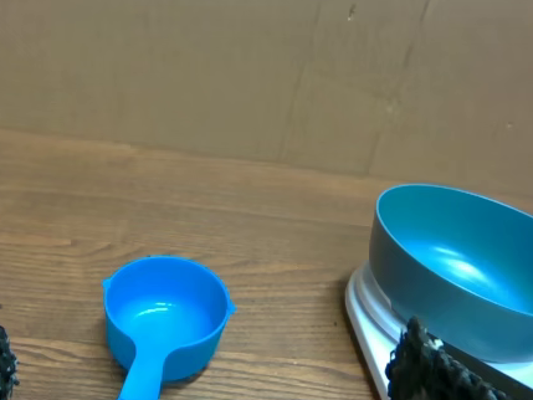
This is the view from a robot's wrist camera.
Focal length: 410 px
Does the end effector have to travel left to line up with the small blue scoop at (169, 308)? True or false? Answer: true
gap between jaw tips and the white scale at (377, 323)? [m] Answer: 0.264 meters
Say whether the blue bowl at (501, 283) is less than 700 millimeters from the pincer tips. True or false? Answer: true
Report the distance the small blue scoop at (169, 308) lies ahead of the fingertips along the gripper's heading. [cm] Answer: 17.9 centimeters
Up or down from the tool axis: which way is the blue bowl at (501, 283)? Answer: down
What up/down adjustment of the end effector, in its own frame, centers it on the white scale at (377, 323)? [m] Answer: down by 0.151 meters
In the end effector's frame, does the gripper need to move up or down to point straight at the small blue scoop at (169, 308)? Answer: down
